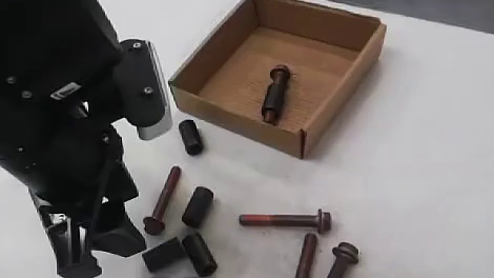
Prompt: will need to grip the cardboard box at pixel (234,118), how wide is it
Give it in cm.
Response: 15.6

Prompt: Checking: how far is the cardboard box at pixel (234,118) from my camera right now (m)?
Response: 0.477

